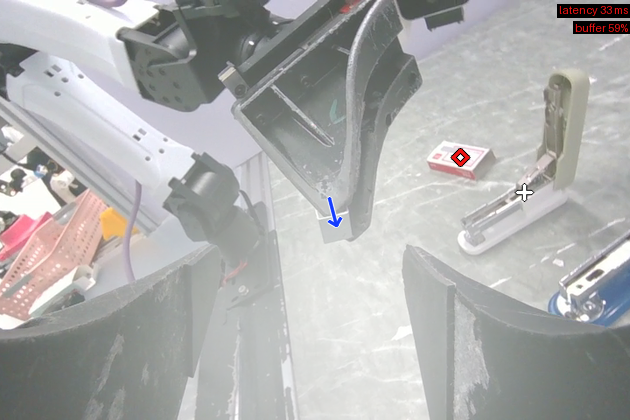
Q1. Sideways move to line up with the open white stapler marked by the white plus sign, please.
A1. Right 18.4 cm.

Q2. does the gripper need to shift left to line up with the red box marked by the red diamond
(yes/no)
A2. No.

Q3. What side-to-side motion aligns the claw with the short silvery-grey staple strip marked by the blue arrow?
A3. Right 1.1 cm.

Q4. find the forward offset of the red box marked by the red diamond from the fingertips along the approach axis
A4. 24.5 cm.

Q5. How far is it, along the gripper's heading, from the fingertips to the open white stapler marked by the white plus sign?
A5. 14.7 cm.

